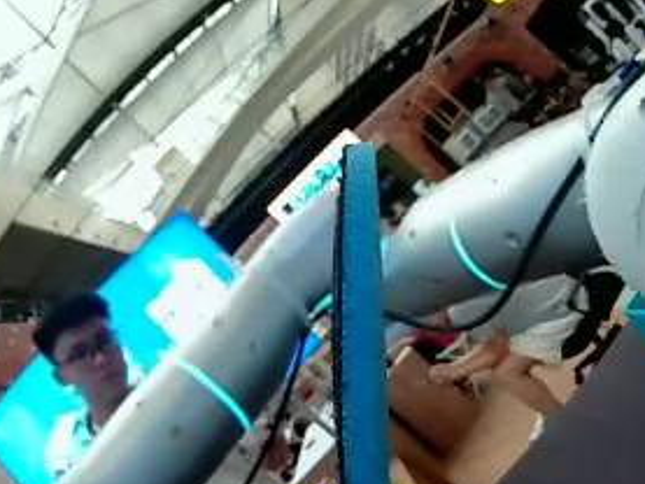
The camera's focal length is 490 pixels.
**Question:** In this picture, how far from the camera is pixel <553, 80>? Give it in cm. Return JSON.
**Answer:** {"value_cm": 600.6}

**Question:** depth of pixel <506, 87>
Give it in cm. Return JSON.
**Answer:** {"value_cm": 625.3}

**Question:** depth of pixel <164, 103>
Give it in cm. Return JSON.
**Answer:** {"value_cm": 604.1}

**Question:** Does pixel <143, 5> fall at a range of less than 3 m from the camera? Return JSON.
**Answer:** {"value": false}

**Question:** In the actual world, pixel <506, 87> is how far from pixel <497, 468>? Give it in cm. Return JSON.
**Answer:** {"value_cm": 544.6}

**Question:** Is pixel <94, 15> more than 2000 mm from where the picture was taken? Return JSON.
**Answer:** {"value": true}

